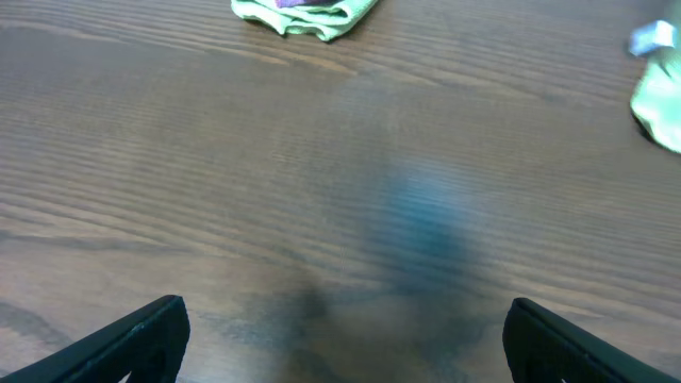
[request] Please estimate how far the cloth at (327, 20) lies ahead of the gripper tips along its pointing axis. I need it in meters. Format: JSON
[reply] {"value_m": 0.266}
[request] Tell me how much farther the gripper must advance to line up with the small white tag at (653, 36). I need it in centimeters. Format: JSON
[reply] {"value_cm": 31.0}
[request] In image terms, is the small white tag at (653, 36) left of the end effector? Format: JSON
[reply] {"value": false}
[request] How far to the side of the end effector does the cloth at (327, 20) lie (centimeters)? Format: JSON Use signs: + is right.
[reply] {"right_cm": -1.4}
